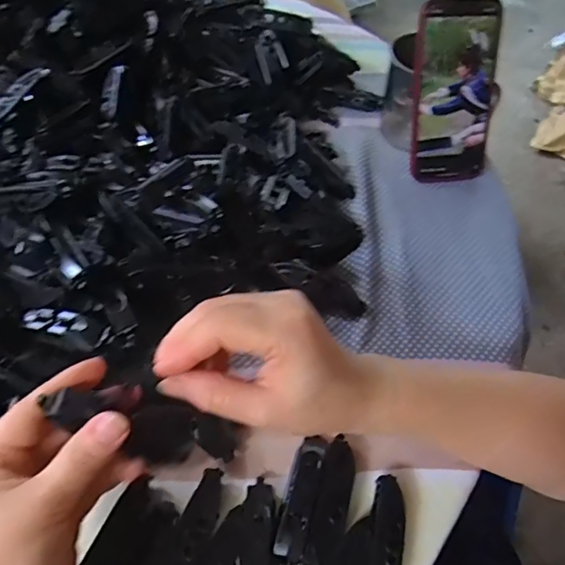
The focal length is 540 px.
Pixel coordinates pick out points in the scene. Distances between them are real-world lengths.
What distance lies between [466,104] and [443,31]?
68 millimetres

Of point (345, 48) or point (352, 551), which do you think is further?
point (345, 48)

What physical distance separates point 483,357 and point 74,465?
284mm

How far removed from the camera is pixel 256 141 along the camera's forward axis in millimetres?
518

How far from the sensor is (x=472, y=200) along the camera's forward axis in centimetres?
50.4

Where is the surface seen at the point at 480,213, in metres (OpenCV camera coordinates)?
(0.186, -0.065, 0.492)

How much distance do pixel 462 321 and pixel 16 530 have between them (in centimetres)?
32.0

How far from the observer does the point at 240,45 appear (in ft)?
2.04

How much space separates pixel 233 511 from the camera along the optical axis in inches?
12.22

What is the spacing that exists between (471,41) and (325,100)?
0.19 metres

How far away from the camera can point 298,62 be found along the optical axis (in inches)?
24.12

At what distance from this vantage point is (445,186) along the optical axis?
0.52m

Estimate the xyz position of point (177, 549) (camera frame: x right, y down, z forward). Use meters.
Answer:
(-0.057, 0.145, 0.292)

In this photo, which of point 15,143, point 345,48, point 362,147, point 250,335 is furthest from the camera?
point 345,48

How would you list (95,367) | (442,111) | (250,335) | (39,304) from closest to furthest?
(250,335)
(95,367)
(39,304)
(442,111)

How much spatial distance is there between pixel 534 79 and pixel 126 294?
242.6 centimetres

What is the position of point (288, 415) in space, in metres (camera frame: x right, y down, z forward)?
(0.003, 0.065, 0.262)

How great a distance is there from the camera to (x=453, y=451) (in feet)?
1.07

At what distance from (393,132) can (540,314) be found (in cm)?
107.1

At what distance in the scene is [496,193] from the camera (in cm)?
51.1

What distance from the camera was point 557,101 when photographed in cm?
175.6

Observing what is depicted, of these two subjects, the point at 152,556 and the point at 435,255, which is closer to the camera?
the point at 152,556

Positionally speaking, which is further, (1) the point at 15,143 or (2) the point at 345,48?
(2) the point at 345,48
